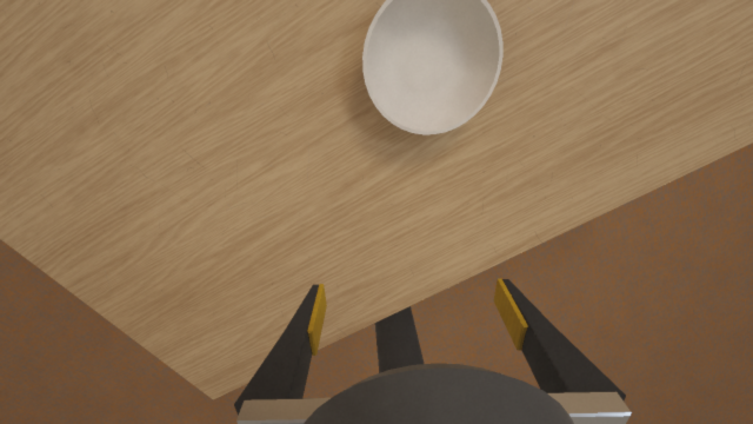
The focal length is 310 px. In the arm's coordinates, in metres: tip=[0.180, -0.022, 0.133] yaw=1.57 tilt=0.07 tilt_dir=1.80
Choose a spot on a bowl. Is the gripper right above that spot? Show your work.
Bowl: pixel (432, 61)
Spot straight below the gripper: (376, 158)
Offset right in the picture ≈ 0.052 m
Offset up in the picture ≈ 0.084 m
Picture right, in the arm's axes = (cos(yaw), sin(yaw)) = (cos(1.57), sin(1.57)) = (0.001, 1.000)
Picture up, in the arm's axes = (-sin(yaw), cos(yaw)) = (-1.000, 0.001)
Move = offset right × picture right + offset up × picture up = 0.052 × (0.001, 1.000) + 0.084 × (-1.000, 0.001) = (-0.084, 0.052) m
Goal = tip + move = (0.180, -0.022) + (-0.084, 0.052) = (0.096, 0.030) m
Length of the move = √((-0.084)² + 0.052²) = 0.099 m
Lined up (within 0.02 m)? 0.099 ≥ 0.02, so no
